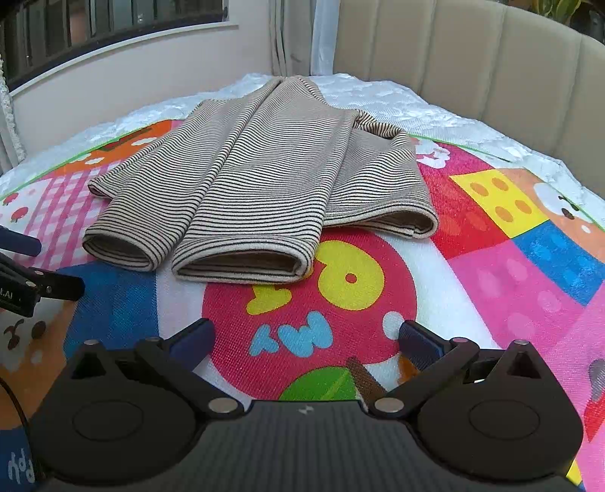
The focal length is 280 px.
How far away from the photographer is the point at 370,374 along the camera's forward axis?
0.421 feet

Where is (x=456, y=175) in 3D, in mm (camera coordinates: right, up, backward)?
(160, 87, -264)

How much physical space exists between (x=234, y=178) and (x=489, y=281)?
21.4 cm

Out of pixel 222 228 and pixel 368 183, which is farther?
pixel 368 183

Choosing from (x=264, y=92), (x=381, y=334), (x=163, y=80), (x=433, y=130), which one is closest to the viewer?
(x=381, y=334)

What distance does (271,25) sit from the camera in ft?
3.884

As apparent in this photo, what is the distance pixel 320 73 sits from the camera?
4.306 feet

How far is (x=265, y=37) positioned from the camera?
4.064ft

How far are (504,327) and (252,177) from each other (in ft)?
0.725

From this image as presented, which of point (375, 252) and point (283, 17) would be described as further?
point (283, 17)

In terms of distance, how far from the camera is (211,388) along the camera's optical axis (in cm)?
6.2

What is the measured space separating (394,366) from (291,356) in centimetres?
5.3

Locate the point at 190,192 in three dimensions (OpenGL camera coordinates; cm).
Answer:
(-9.6, 5.3, -21.4)

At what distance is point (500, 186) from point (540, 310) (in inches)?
6.70

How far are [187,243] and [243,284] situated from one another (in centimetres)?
4.5

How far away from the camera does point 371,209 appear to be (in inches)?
7.16

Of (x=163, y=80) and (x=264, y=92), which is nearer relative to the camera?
(x=264, y=92)

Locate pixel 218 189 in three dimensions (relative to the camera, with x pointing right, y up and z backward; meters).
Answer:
(-0.070, 0.053, -0.211)

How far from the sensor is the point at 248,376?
127 mm

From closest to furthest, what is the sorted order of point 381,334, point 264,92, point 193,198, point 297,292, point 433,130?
point 381,334
point 297,292
point 193,198
point 264,92
point 433,130

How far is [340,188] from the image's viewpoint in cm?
21.2

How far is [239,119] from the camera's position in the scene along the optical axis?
0.274 meters

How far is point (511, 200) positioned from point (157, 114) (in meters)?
0.604
